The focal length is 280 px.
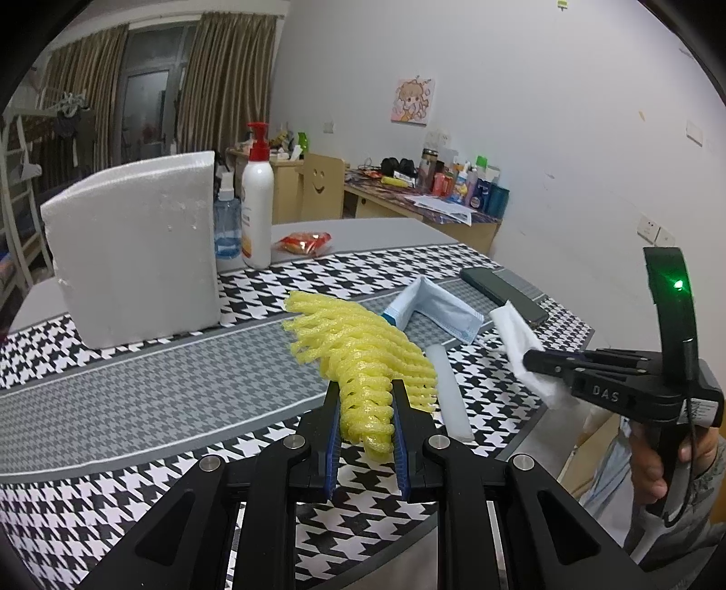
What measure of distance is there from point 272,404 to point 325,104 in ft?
8.39

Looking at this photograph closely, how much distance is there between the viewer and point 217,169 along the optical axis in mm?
2433

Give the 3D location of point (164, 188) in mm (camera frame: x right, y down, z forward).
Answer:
(-154, -98, 157)

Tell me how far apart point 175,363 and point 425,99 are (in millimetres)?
1681

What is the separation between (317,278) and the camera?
36.9 cm

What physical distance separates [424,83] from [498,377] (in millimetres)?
1659

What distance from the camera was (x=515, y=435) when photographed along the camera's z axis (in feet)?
0.68

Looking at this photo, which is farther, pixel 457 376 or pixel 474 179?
pixel 474 179

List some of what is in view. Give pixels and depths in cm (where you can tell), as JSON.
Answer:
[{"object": "yellow foam net sleeve", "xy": [358, 347]}, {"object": "red snack packet", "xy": [303, 241], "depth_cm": 41.5}, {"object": "small spray bottle", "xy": [225, 227], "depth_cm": 36.0}, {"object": "white foam block", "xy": [136, 249], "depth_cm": 16.9}, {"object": "pump bottle", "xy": [257, 208], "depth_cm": 31.5}]

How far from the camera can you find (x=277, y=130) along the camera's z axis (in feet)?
8.77

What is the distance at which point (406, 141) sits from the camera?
1413 mm

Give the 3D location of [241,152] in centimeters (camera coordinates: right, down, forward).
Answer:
(-121.3, -160.6, 220.7)

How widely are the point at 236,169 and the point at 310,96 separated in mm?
1063

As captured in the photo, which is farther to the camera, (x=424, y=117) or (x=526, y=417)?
(x=424, y=117)

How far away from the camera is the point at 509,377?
27.2 centimetres

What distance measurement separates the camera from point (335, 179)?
1.06m

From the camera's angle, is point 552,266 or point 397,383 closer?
point 397,383

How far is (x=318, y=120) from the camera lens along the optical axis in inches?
79.33
